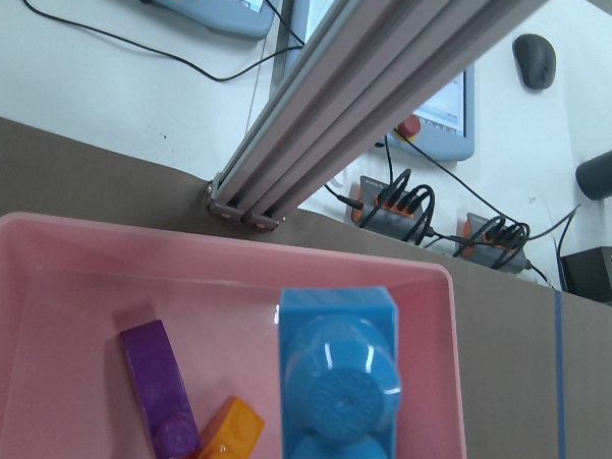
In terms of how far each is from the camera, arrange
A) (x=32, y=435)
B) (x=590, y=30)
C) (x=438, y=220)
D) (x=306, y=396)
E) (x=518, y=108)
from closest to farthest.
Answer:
(x=306, y=396) < (x=32, y=435) < (x=438, y=220) < (x=518, y=108) < (x=590, y=30)

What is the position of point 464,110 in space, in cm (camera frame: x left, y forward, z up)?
(-23.8, 71.4, 17.8)

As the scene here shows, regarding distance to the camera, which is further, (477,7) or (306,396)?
(477,7)

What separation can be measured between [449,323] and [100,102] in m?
0.429

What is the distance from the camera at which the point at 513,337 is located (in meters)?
0.531

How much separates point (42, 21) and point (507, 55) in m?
0.732

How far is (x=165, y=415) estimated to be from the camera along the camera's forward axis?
326mm

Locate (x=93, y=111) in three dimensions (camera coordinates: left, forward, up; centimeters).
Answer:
(23.2, 51.7, 12.9)

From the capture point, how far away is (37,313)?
0.346 m

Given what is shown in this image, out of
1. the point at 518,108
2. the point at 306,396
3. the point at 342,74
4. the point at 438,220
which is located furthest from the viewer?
the point at 518,108

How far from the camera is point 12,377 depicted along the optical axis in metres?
0.329

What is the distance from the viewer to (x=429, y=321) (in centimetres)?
39.8

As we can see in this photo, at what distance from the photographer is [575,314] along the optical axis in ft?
1.906

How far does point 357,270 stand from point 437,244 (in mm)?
298

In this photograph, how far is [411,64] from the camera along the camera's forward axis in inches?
8.72

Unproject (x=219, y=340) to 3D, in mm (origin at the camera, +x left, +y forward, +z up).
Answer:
(72, 395, -93)

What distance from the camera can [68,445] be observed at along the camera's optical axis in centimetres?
33.1

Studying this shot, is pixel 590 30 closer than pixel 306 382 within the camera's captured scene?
No

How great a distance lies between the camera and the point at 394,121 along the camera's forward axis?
0.859 ft

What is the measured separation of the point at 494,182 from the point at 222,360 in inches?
21.17

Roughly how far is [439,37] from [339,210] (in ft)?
1.332

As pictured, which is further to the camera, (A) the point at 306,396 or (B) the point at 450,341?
(B) the point at 450,341

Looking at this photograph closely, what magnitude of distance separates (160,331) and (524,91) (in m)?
0.765
